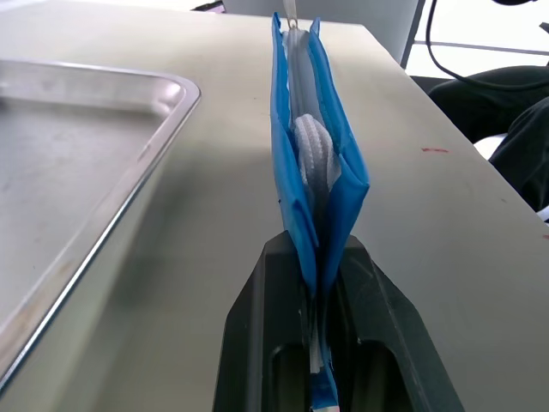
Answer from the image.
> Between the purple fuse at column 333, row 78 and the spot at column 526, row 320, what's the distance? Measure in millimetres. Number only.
no purple fuse in view
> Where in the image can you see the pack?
column 296, row 154
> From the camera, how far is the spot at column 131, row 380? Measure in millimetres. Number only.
113
